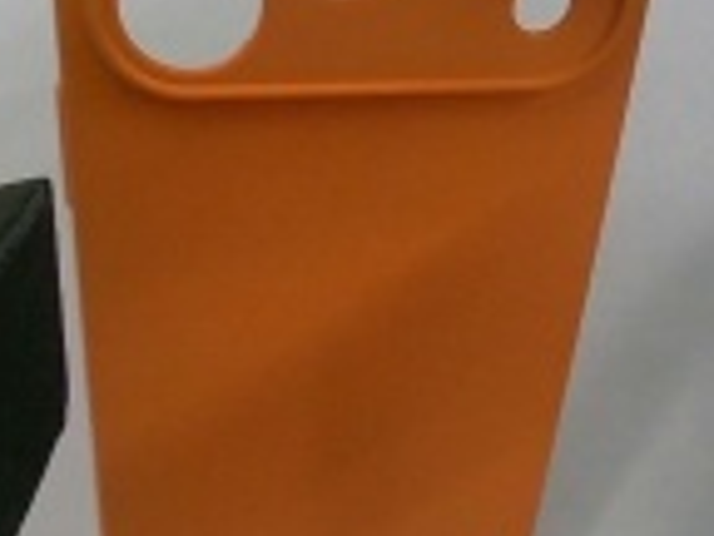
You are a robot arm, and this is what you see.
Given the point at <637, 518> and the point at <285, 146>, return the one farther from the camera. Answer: point at <637, 518>
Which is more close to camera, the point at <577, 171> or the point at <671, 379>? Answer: point at <577, 171>
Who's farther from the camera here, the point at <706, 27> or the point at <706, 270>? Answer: point at <706, 27>
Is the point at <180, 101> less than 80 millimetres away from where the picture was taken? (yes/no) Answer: no
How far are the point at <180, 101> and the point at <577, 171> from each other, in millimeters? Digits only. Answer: 56
